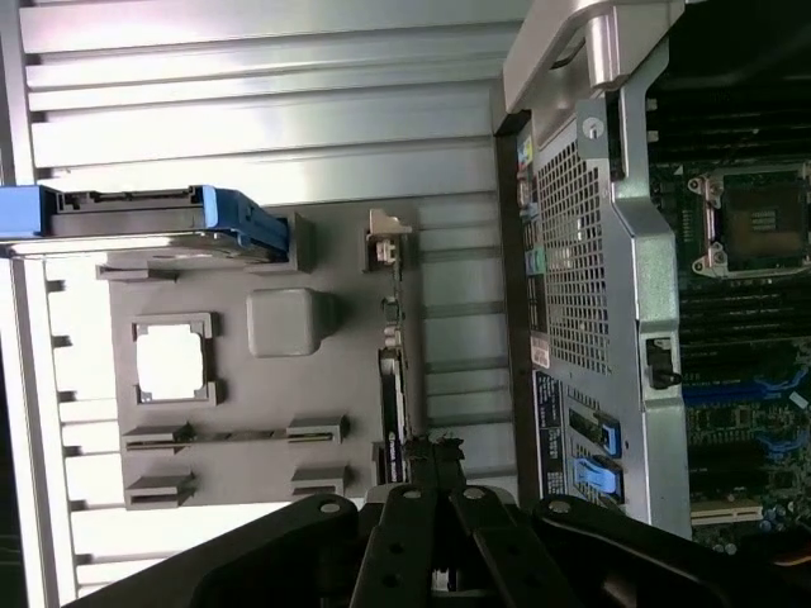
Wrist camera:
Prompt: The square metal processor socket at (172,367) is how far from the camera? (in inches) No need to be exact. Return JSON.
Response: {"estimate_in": 13}

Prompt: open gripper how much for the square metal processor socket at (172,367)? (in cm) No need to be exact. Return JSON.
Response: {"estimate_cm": 5}

